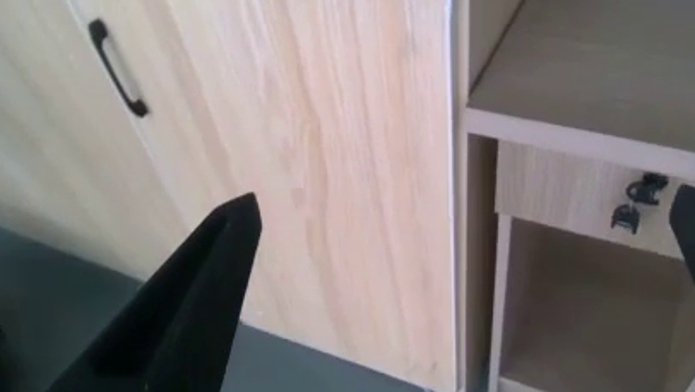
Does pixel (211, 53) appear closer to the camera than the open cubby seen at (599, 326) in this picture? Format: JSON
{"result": true}
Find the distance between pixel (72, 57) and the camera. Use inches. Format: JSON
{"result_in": 28.1}
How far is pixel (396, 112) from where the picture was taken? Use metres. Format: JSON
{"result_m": 0.549}
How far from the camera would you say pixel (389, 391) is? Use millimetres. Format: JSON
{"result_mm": 1026}
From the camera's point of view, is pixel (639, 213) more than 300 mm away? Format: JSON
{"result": true}
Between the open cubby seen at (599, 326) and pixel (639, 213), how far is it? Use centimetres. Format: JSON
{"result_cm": 50.7}
